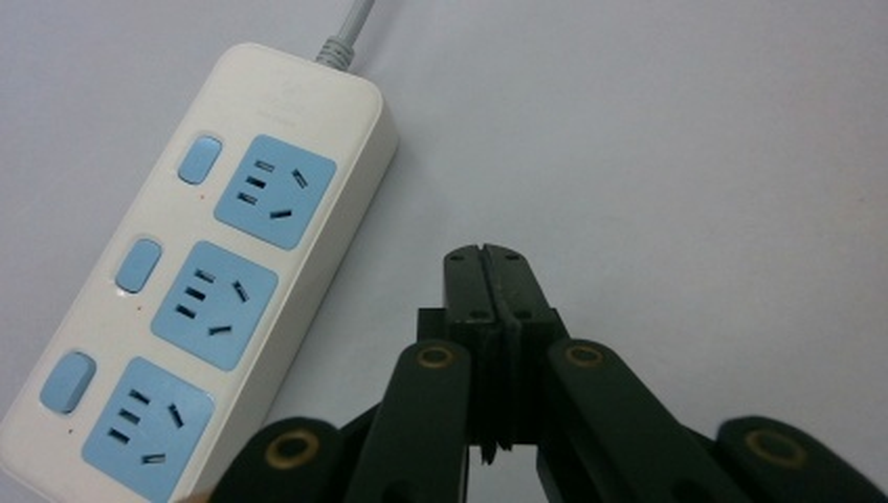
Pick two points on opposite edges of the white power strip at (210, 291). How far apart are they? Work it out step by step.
True size ≈ 7.4 cm
Opposite edges: (116, 235), (296, 343)
Apparent size = √((296 - 116)² + (343 - 235)²) = 210 px
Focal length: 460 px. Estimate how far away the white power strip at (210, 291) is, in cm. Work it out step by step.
Distance from the camera = focal length · true size / apparent size = 460 · 7.4 / 210 = 16.2 cm
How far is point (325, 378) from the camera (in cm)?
16.7
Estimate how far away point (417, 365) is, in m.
0.071
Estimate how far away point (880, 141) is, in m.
0.168
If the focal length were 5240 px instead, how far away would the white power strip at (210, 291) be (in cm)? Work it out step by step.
Distance from the camera = focal length · true size / apparent size = 5240 · 7.4 / 210 = 184.6 cm
